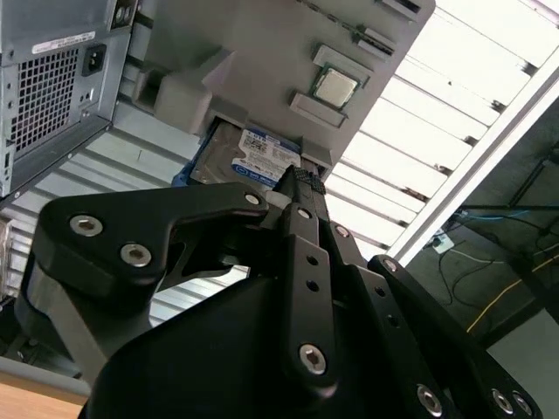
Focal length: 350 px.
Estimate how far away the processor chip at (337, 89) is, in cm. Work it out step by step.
Real span: about 3.4 cm
Edges: (319, 80), (350, 96)
Span in pixels = sqrt((350 - 319)^2 + (96 - 80)^2) = 35 px
Distance = focal length * real span / span in pixels = 350 * 3.4 / 35 = 34.0 cm
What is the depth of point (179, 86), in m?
0.204
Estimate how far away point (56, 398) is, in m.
1.533
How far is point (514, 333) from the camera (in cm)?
166.0
